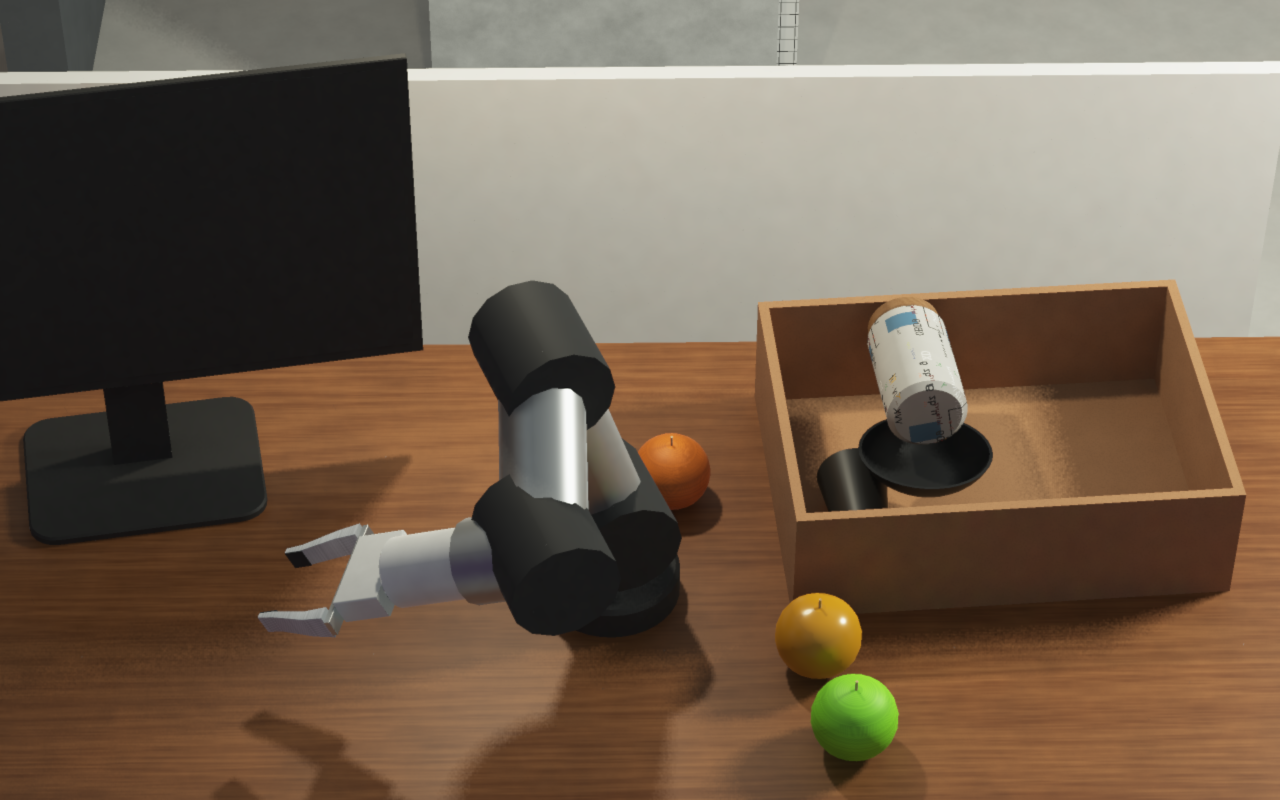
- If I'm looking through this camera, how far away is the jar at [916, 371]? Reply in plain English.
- Roughly 2.94m.
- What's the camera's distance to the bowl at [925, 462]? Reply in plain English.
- Depth: 2.99m.
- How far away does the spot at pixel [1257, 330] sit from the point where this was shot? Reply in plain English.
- The depth is 4.41m.
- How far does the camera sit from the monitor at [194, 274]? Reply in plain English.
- Close to 2.90m.
